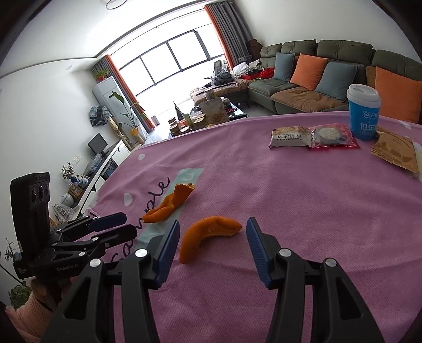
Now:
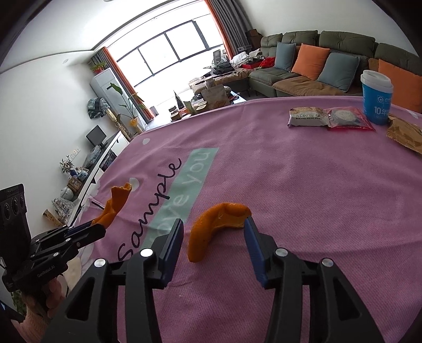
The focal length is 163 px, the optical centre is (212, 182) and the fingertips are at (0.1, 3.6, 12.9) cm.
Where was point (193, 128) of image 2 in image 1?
[183, 147]
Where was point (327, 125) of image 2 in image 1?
[308, 146]
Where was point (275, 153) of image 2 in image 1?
[252, 176]
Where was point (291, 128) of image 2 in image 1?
[272, 149]
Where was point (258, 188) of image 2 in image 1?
[232, 210]
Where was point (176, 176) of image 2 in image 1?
[164, 195]
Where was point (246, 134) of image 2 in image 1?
[229, 155]
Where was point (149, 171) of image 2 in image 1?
[141, 188]
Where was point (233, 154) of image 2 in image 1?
[214, 175]
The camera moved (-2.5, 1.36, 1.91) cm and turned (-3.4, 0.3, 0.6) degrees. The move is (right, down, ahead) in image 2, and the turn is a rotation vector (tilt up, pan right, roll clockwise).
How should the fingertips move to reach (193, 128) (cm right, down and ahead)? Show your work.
Match in image 1: (183, 147)
Lens distortion: small
Without the rotation = (183, 147) rotated by (3.4, -0.3, -0.6) degrees = (181, 137)
Disparity in x = 181 - 193 = -12 px
Pixels from centre = 181 - 212 = -31 px
Depth = (focal length · move right - pixels from centre · move ahead) / disparity = (163 · (-2.5) - (-31) · 1.91) / (-12) = (-407.5 - (-59.21)) / (-12) = -348.29 / (-12) = 29.0 cm
Right of the camera ≈ -3.6 cm
Down from the camera ≈ -10.2 cm
From the fingertips = (right, down, depth) - fingertips = (-3.6, -10.2, 29.0) - (0.1, 3.6, 12.9) = (-3.7, -13.8, 16.1) cm
Between the fingers? no
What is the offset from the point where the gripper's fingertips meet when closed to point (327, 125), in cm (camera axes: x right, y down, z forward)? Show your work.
Match in image 1: (308, 146)
Lens distortion: too large to triangulate
Depth by eye ≈ 17.0 cm
Right of the camera ≈ 15.6 cm
Down from the camera ≈ -7.8 cm
From the fingertips = (right, down, depth) - fingertips = (15.6, -7.8, 17.0) - (0.1, 3.6, 12.9) = (15.5, -11.4, 4.1) cm
Between the fingers? no
